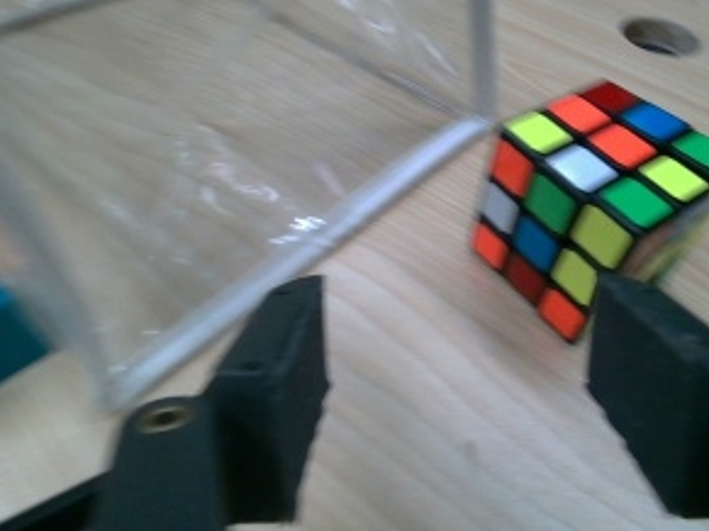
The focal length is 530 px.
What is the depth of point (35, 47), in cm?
27.9
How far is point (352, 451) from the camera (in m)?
0.155
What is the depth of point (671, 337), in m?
0.075
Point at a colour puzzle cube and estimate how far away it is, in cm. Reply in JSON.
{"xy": [610, 176], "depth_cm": 15.3}
